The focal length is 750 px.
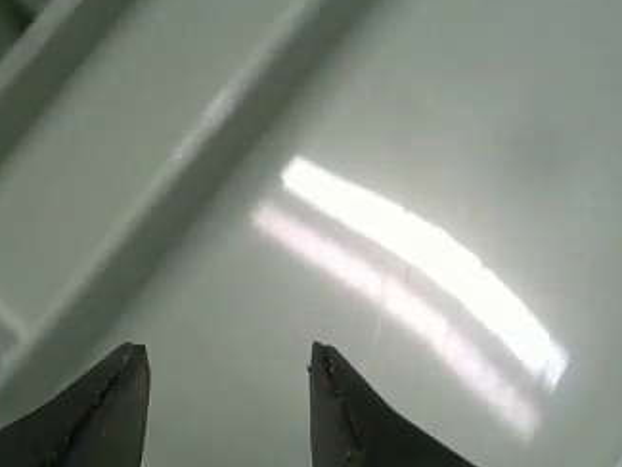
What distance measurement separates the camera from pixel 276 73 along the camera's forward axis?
25.3 centimetres

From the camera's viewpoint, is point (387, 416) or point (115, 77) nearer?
point (387, 416)

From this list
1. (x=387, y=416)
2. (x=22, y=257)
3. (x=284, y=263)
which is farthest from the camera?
(x=22, y=257)

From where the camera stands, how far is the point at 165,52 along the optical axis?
334 millimetres

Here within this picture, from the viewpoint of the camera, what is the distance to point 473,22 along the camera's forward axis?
265 mm

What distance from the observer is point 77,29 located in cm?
32.6

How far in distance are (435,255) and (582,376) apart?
5.8 cm

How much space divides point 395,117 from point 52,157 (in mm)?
157

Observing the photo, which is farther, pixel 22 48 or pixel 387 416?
pixel 22 48

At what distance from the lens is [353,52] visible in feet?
0.871

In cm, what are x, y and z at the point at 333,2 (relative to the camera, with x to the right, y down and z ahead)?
(0.7, -7.7, 25.6)

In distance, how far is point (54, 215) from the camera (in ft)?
1.051

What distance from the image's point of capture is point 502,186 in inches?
9.85

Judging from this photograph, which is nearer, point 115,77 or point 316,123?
point 316,123

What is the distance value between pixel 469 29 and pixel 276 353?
128 millimetres

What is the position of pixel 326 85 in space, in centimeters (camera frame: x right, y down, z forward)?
(0.5, -5.1, 26.4)

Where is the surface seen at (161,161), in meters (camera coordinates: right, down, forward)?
(-0.065, -0.031, 0.324)

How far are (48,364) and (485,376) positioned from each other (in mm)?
137

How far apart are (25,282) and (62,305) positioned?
105 mm

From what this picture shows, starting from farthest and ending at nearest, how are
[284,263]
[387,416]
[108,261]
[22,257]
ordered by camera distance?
[22,257], [284,263], [108,261], [387,416]

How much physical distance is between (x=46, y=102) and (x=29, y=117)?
10mm

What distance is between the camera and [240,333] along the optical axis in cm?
24.7

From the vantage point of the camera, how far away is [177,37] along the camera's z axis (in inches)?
13.20
